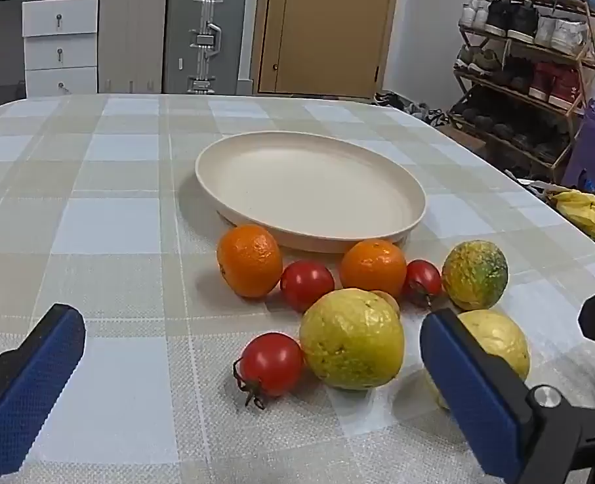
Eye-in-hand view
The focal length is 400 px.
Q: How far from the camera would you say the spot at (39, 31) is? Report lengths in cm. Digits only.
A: 151.3
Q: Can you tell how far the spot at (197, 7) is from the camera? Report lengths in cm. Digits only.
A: 175.6
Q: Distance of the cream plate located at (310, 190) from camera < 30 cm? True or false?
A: False
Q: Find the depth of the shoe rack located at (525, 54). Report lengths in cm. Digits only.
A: 168.9
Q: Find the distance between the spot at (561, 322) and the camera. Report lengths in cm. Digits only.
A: 34.7
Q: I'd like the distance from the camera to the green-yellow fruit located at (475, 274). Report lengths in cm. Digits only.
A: 29.1
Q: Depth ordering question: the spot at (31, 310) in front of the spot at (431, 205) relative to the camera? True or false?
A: True
